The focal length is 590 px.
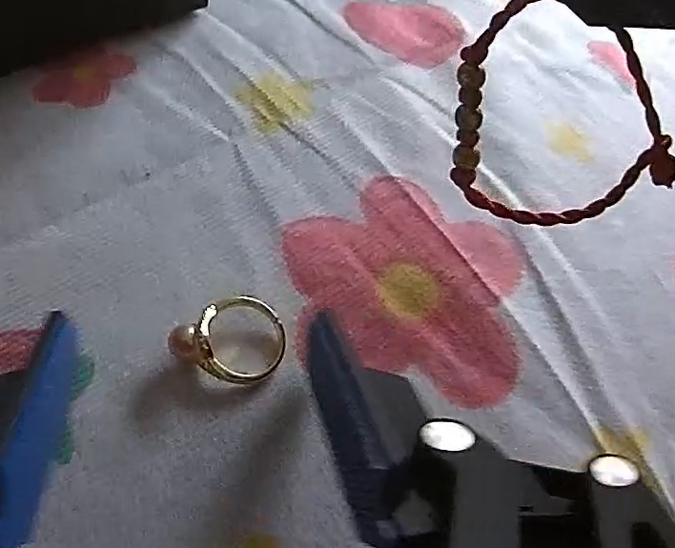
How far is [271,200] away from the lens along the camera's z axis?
154 mm

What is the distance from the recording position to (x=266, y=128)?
0.167 m

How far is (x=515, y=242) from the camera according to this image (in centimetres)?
16.2

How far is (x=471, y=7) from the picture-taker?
0.226 metres

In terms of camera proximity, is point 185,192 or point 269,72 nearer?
point 185,192

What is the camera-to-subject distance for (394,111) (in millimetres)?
181

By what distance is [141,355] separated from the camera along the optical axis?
0.409 feet

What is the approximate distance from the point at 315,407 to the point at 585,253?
0.094 metres

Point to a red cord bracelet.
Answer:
[558,102]

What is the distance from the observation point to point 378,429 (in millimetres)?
88

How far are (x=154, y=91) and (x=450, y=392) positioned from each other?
0.122 metres

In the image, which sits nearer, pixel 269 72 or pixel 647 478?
pixel 647 478

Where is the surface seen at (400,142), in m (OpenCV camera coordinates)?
(0.020, -0.039, 0.174)

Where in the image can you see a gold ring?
(234,340)

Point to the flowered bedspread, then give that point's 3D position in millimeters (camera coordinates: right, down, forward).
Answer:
(100, 216), at (-60, -14, 141)

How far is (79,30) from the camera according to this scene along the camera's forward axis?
16.4 cm

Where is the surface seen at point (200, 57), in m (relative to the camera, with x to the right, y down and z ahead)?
(-0.043, -0.071, 0.179)

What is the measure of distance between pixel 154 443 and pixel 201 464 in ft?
0.035

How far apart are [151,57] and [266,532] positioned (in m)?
0.147

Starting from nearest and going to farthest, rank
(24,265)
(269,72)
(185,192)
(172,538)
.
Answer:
(172,538)
(24,265)
(185,192)
(269,72)
